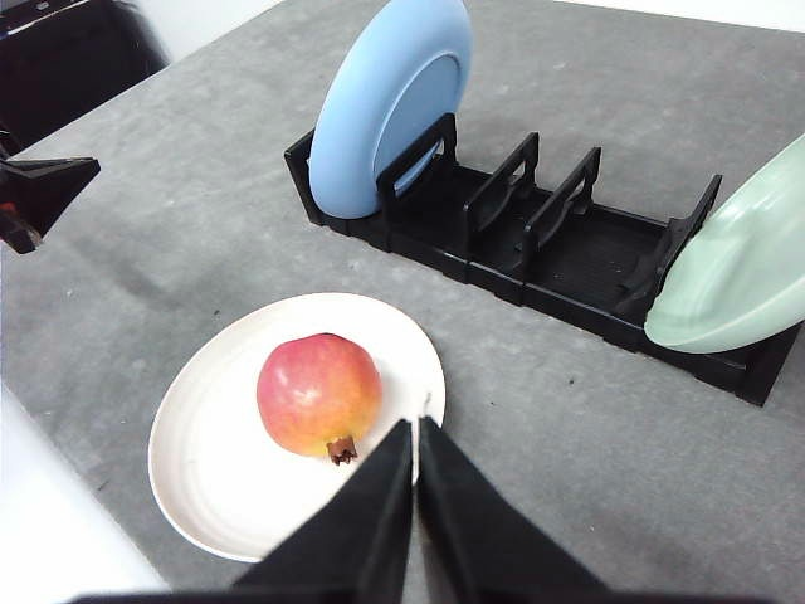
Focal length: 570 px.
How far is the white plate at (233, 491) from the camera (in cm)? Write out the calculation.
Actual span ≈ 20.3 cm
Opposite edges: (159, 506), (409, 318)
Span in pixels = sqrt((409 - 159)^2 + (506 - 318)^2) = 313 px
Distance = focal length * actual span / span in pixels = 570 * 20.3 / 313 = 37.0 cm
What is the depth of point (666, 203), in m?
0.490
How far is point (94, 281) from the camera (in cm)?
54.8
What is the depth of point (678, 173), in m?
0.513
